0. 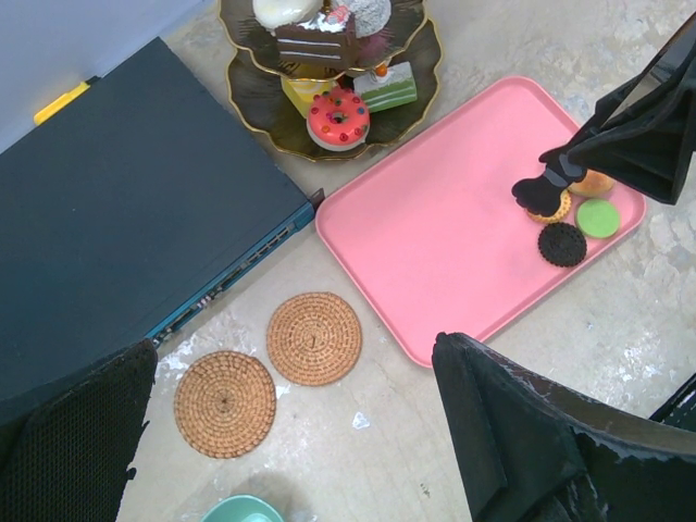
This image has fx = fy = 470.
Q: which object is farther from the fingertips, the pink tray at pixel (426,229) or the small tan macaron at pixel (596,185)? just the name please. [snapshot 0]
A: The small tan macaron.
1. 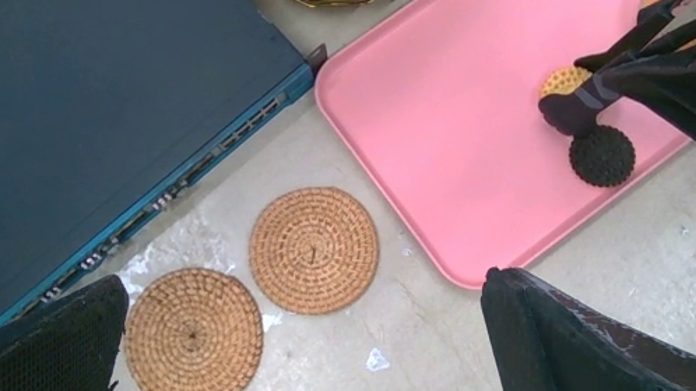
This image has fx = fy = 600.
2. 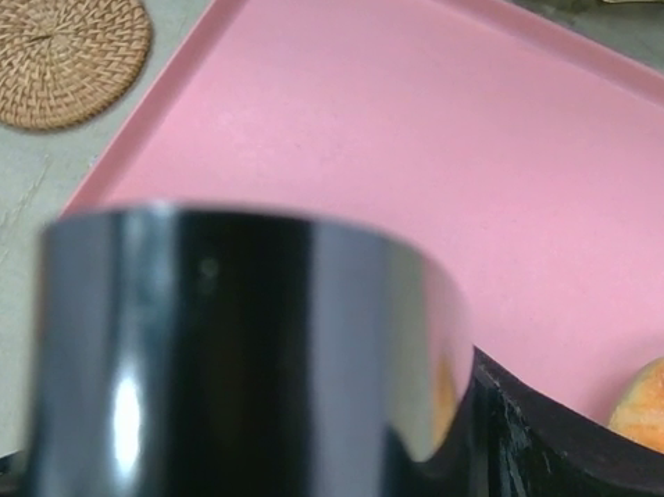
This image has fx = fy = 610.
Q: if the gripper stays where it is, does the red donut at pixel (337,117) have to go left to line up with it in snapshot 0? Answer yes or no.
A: Yes.
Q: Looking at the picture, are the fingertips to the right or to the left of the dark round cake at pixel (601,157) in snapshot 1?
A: Left.
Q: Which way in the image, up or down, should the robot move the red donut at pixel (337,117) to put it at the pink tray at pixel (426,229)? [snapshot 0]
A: Down.
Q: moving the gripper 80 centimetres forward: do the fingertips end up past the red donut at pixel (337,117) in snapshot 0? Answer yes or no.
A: Yes.
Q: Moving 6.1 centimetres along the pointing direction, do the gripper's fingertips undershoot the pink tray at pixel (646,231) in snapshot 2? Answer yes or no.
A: Yes.
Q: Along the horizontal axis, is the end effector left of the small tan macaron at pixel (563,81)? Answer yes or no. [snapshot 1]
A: Yes.
